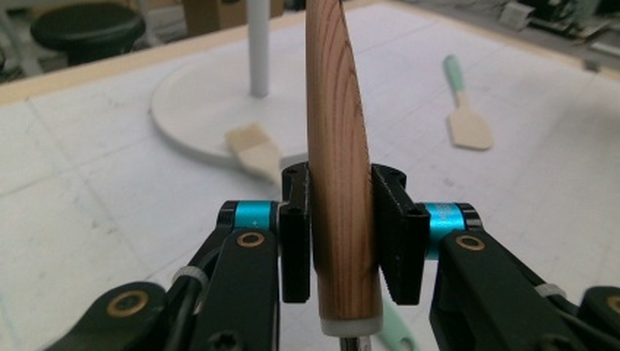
Q1. At what distance from the camera does the surface at (171, 209) appear? Measure in cm. Tell me briefly.
A1. About 22.5 cm.

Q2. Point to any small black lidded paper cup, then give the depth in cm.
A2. No small black lidded paper cup in view, so I can't say.

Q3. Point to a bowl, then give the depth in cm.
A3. This photo doesn't show any bowl.

Q4. Report the depth value at the surface at (299, 87). Measure in cm. Tell me briefly.
A4. 33.9 cm or so.

